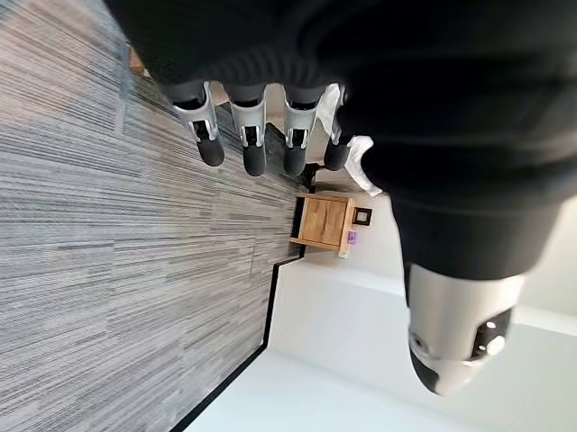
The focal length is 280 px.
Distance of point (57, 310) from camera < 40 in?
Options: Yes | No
Yes
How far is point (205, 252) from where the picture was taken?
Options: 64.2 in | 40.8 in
40.8 in
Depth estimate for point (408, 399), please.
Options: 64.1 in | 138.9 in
64.1 in
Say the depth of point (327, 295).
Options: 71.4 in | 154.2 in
71.4 in
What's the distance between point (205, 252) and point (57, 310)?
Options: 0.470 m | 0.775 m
0.470 m
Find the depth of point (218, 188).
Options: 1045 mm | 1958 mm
1045 mm
